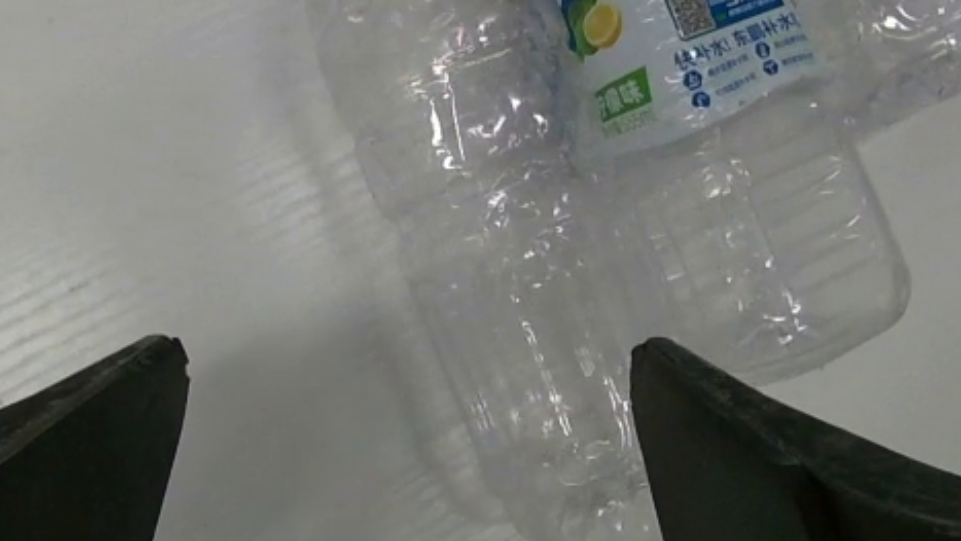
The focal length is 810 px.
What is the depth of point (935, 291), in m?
0.29
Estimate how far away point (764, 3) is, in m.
0.21
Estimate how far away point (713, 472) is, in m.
0.11
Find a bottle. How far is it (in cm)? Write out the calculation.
Location: (702, 130)
Edge pixels: (561, 103), (790, 7)
Apparent size = √((790 - 561)² + (103 - 7)²) = 248 px
Physical size ≈ 6.5 cm
Depth = focal length · physical size / apparent size = 810 · 6.5 / 248 = 21.2 cm
